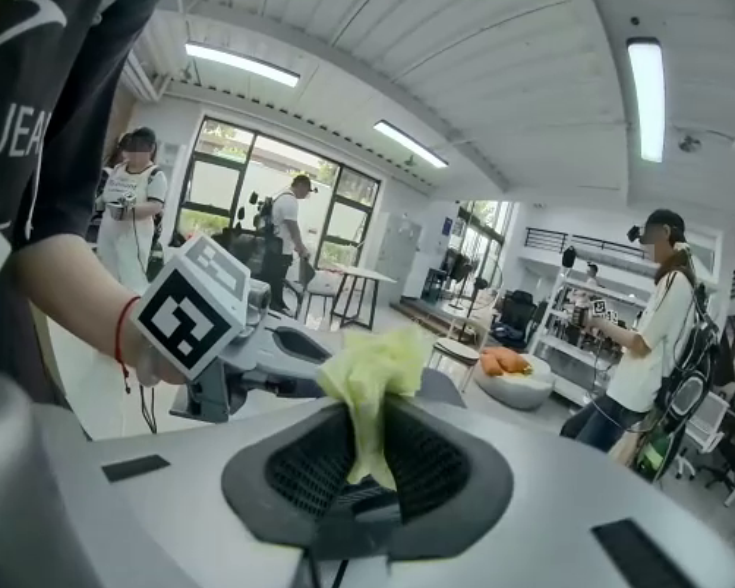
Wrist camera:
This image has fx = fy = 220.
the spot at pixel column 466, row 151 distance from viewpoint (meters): 2.52
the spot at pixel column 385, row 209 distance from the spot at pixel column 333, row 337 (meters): 3.02
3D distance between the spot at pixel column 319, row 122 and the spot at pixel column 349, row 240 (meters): 2.31
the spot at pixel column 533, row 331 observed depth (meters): 2.79
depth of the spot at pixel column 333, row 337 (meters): 2.48
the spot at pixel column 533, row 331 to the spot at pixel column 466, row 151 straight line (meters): 2.76
